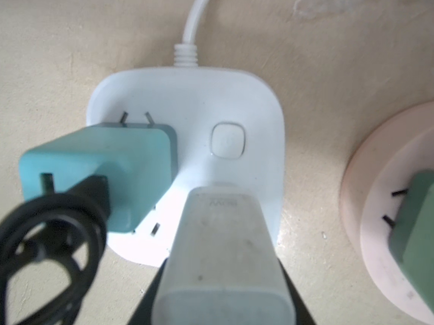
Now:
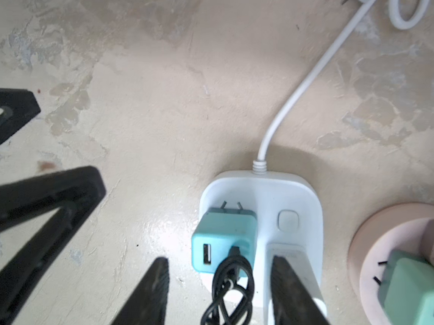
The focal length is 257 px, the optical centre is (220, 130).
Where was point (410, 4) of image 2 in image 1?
out of view
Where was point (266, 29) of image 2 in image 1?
out of view
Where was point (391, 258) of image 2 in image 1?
[414, 185]
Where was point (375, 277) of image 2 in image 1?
[385, 215]
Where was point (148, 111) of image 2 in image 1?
out of view
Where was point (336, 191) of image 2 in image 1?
[324, 91]
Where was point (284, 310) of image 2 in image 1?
on the gripper
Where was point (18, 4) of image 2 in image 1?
out of view
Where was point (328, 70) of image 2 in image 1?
out of view
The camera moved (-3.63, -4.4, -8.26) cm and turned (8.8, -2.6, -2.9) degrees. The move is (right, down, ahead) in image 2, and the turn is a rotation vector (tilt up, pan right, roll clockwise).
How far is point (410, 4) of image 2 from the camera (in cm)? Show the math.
Same point in image 1: out of view, so can't triangulate
Depth by eye ≈ 19.6 cm
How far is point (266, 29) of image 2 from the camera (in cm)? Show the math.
Same point in image 1: out of view, so can't triangulate
Depth by eye ≈ 22.0 cm
